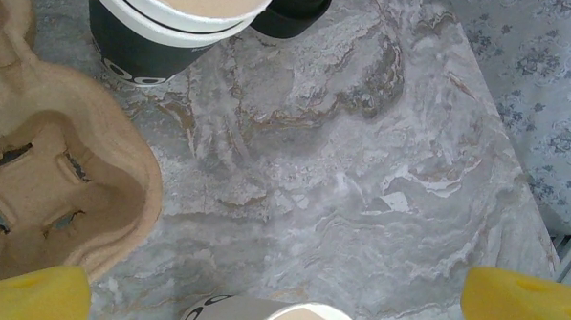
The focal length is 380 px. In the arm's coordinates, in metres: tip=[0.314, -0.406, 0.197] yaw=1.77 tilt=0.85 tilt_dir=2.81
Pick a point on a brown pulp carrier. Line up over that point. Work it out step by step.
Brown pulp carrier: at (44, 176)
Where the gripper would land: (139, 262)
Gap right in the image: about -0.060 m
Gap up in the image: about 0.048 m
Image right, in the arm's axes = (cos(yaw), sin(yaw)) = (cos(1.77), sin(1.77)) = (-0.198, 0.980)
Image up, in the arm's axes = (-sin(yaw), cos(yaw)) = (-0.980, -0.198)
Move = gap right * image right + gap up * image up = -0.060 * (-0.198, 0.980) + 0.048 * (-0.980, -0.198) = (-0.035, -0.068) m
Target = tip + move = (0.314, -0.406) + (-0.035, -0.068) = (0.279, -0.474) m
Distance to move = sqrt((-0.035)^2 + (-0.068)^2) = 0.076 m
Lined up to begin with (within 0.02 m)? 0.076 >= 0.02, so no
